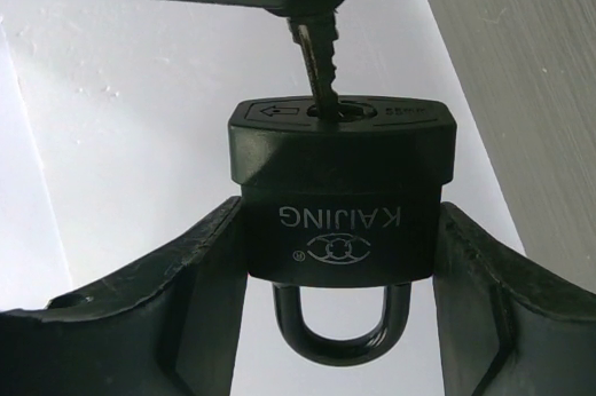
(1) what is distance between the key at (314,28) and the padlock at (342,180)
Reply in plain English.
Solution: Somewhere around 1.4 inches.
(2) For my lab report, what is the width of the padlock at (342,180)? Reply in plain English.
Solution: My estimate is 2.0 inches.
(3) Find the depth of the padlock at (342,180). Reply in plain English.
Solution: About 4.7 inches from the camera.
